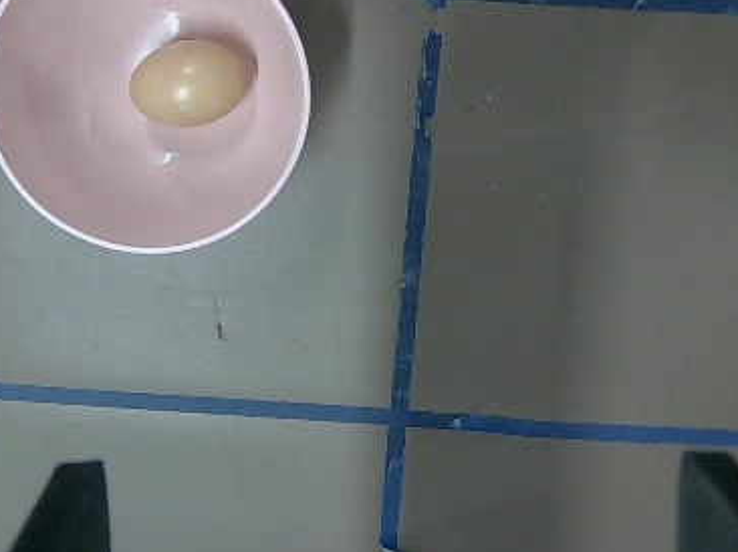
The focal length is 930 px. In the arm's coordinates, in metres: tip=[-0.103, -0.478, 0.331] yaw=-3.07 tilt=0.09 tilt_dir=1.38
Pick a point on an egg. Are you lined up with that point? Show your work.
Egg: pixel (190, 83)
Going straight down, the gripper lands at: (352, 132)
Gap right in the picture ≈ -0.080 m
Gap up in the picture ≈ 0.031 m
Picture right, in the arm's axes = (cos(yaw), sin(yaw)) = (cos(-3.07), sin(-3.07)) = (-0.997, -0.072)
Picture up, in the arm's axes = (-sin(yaw), cos(yaw)) = (0.072, -0.997)
Move = gap right * picture right + gap up * picture up = -0.080 * (-0.997, -0.072) + 0.031 * (0.072, -0.997) = (0.082, -0.025) m
Goal = tip + move = (-0.103, -0.478) + (0.082, -0.025) = (-0.021, -0.503) m
Distance to move = sqrt(0.082^2 + (-0.025)^2) = 0.086 m
Lined up (within 0.02 m)? 0.086 >= 0.02, so no
